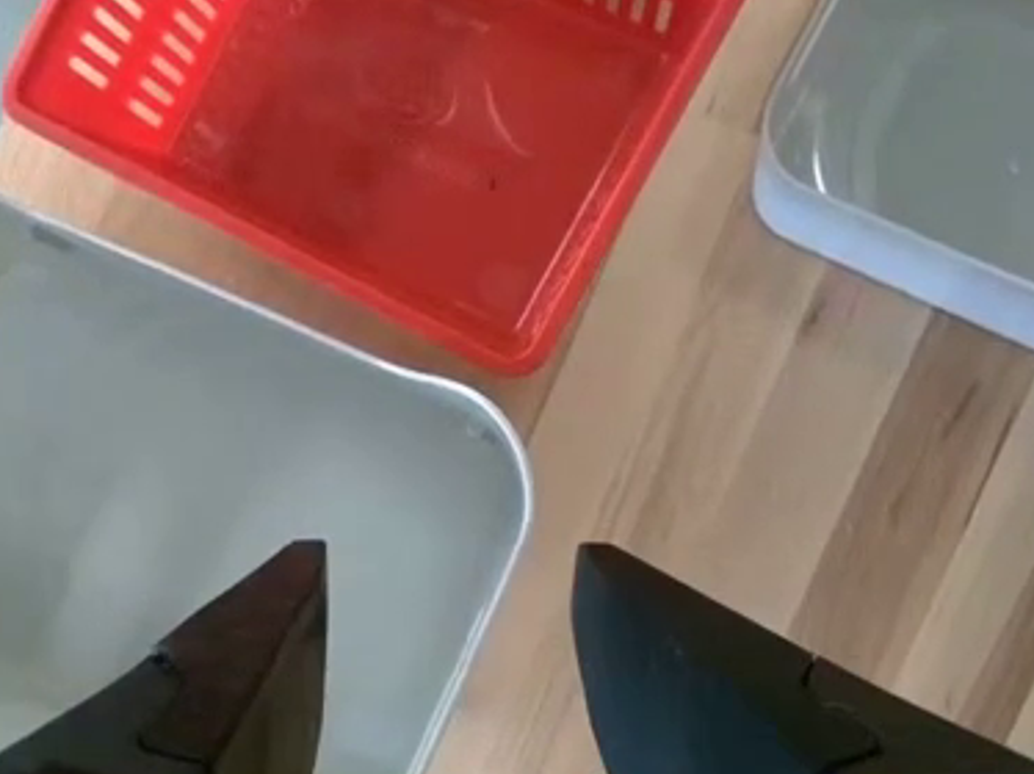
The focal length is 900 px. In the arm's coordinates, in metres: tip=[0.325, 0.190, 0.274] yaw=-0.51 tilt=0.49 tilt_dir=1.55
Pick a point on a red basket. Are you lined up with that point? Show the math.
Red basket: at (393, 92)
Where the gripper would land: (577, 524)
Error right in the image ≈ -0.045 m
Error up in the image ≈ 0.134 m
Image right, in the arm's axes = (cos(yaw), sin(yaw)) = (cos(-0.51), sin(-0.51)) = (0.873, -0.488)
Image up, in the arm's axes = (-sin(yaw), cos(yaw)) = (0.488, 0.873)
Move = error right * image right + error up * image up = -0.045 * (0.873, -0.488) + 0.134 * (0.488, 0.873) = (0.026, 0.139) m
New position = tip + move = (0.325, 0.190) + (0.026, 0.139) = (0.351, 0.329) m
Length of the move = sqrt(0.026^2 + 0.139^2) = 0.141 m
Lined up (within 0.02 m)? 0.141 >= 0.02, so no
